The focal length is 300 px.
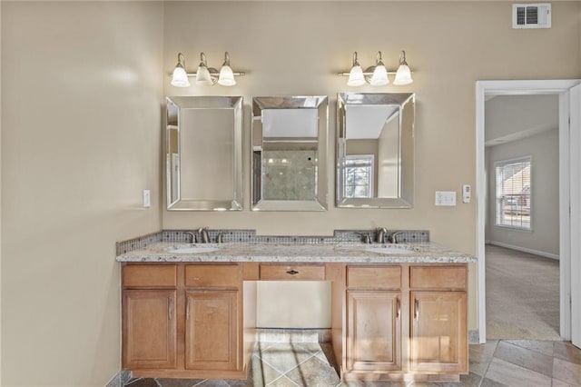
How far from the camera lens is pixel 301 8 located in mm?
2486

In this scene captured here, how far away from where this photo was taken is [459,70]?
96.7 inches

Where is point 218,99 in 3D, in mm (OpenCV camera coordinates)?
(-597, -778, 2467)

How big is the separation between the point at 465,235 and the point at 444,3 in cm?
193

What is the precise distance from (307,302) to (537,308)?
8.34ft

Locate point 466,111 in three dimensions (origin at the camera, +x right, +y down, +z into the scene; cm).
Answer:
(144, -67, 244)

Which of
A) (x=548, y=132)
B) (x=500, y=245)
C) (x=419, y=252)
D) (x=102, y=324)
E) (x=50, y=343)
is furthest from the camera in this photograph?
(x=500, y=245)

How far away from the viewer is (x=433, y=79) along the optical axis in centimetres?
246

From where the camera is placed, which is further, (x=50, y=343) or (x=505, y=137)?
(x=505, y=137)

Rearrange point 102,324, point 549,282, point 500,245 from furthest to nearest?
point 500,245, point 549,282, point 102,324

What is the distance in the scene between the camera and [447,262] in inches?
73.5

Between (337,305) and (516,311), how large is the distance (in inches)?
88.2

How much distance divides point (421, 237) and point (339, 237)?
0.67 meters

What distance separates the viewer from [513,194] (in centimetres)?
673

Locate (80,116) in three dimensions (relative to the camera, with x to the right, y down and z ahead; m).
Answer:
(-1.09, -0.40, 1.55)

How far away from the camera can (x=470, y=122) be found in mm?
2438

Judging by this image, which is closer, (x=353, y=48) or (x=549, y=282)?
(x=353, y=48)

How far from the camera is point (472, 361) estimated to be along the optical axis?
2.17m

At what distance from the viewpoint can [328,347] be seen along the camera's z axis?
2381mm

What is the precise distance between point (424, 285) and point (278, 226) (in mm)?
1185

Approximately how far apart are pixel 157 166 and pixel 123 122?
559mm

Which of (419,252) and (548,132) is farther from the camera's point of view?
(548,132)

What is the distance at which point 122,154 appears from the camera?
192 cm
